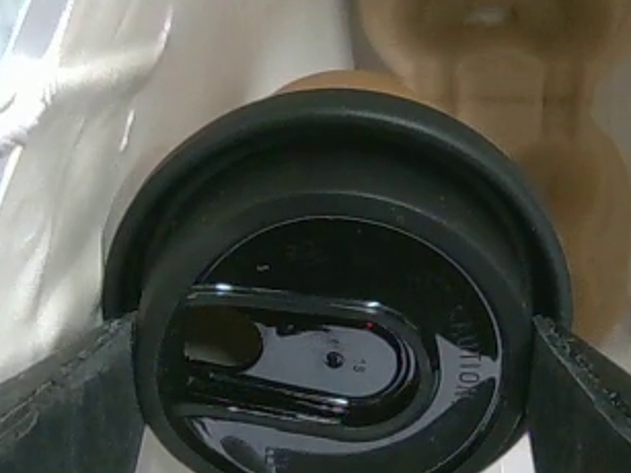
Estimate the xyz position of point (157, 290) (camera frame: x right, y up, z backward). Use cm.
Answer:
(-2.6, -0.9, -13.8)

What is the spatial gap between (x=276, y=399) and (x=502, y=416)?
1.61 inches

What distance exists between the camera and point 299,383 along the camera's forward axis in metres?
0.148

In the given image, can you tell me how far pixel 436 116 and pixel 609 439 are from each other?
0.066 m

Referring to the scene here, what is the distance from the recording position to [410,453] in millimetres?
149

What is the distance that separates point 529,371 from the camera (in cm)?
14.0

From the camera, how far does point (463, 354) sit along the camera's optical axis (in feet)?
0.460

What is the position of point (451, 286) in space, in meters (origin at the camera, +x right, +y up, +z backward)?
(0.023, -0.009, -0.137)

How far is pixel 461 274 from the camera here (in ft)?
0.443

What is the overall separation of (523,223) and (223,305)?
0.179ft

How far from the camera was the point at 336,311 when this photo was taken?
0.454 ft

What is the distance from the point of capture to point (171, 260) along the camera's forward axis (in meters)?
0.137

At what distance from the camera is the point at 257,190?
134 millimetres

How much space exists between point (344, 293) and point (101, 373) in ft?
0.137

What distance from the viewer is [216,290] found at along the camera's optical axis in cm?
13.9

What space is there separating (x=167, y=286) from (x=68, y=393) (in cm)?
3.0

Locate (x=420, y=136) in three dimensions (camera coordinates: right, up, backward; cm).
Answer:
(1.8, 1.7, -13.7)
